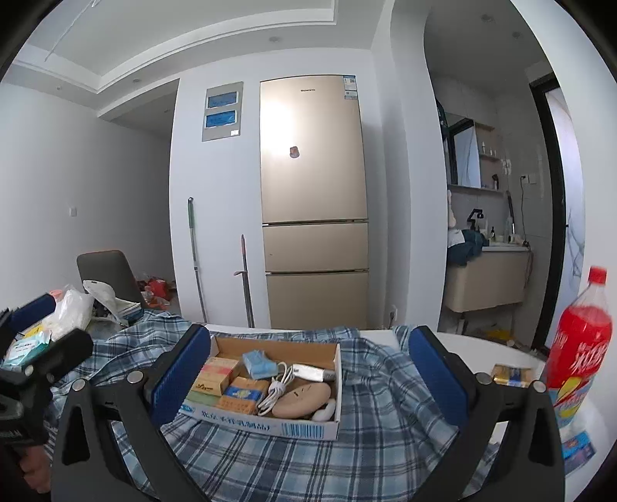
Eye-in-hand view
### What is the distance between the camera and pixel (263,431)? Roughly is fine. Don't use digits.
Twenty-three centimetres

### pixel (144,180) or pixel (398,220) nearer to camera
Pixel (398,220)

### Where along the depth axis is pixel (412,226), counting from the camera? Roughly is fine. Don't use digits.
One hundred nineteen centimetres

